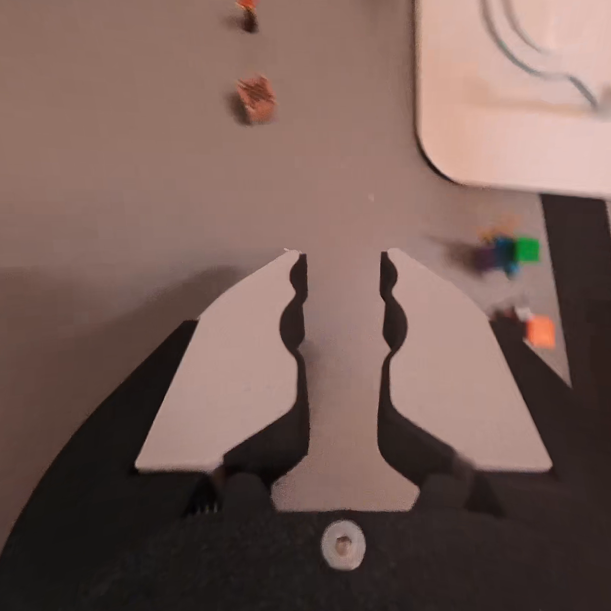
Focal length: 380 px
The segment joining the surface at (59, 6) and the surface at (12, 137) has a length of 3 in.
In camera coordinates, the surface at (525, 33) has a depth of 8 in.
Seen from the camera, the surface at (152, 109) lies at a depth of 8 in.
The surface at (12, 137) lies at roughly 7 in from the camera.
